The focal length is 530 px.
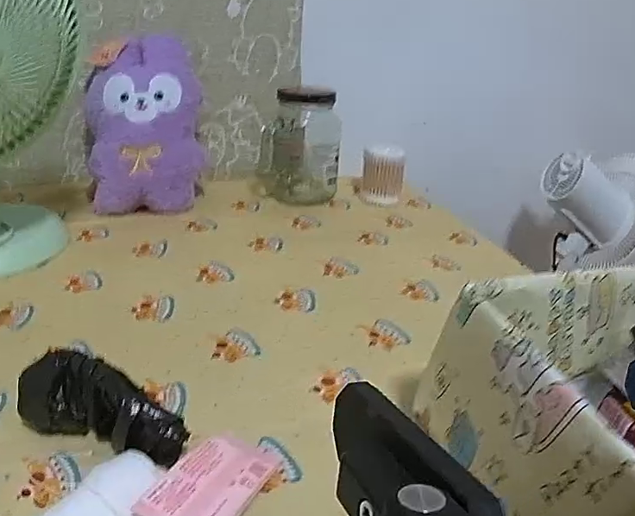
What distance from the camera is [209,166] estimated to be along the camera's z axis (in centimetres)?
72.5

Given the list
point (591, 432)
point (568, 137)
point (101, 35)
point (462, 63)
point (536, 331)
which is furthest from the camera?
point (568, 137)

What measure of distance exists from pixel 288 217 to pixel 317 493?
40.5 cm

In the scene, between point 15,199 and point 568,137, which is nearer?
point 15,199

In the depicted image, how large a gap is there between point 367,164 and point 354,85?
0.462ft

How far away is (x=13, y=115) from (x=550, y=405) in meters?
0.43

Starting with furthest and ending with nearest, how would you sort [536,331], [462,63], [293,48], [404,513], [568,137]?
[568,137], [462,63], [293,48], [536,331], [404,513]

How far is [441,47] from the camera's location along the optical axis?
777 millimetres

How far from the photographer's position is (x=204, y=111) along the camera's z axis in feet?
2.27

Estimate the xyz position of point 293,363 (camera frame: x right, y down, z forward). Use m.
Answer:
(-0.016, 0.074, 0.368)

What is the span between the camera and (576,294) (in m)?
0.32

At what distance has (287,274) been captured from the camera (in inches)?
19.38

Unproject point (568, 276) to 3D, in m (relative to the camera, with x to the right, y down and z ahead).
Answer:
(0.159, 0.008, 0.308)

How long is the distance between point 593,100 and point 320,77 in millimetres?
589

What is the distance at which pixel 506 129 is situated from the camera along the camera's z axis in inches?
34.75

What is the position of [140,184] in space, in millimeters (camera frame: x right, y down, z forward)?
(-199, -87, 581)

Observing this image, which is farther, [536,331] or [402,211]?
[402,211]

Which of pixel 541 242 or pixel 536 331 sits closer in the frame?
pixel 536 331

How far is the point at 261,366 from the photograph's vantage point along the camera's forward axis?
36.1cm

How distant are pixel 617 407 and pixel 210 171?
1.929 ft

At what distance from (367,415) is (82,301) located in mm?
373

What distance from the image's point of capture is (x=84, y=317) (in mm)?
388

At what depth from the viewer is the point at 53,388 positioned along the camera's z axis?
0.26m
